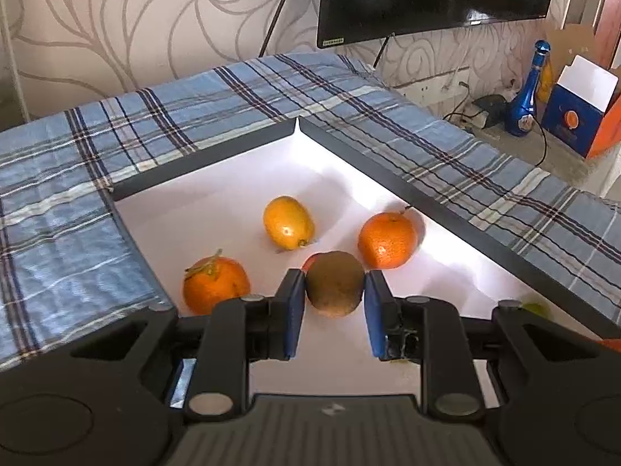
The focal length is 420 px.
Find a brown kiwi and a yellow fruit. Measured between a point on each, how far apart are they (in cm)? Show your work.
Brown kiwi: at (335, 281), depth ≈ 14.1 cm
Yellow fruit: at (288, 223), depth ≈ 26.4 cm
Gap across the image ≈ 3.1 cm
Depth gap = 26.4 - 14.1 = 12.3 cm
Straight-line distance = sqrt(gap across the image^2 + depth gap^2) = sqrt(3.1^2 + 12.3^2) = 12.7 cm
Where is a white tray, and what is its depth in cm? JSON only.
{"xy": [224, 200], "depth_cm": 30.7}
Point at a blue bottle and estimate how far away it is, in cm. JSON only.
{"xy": [529, 95], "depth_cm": 113.7}
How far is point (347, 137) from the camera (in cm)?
40.5
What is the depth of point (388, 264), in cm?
25.9
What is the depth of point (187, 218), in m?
0.288
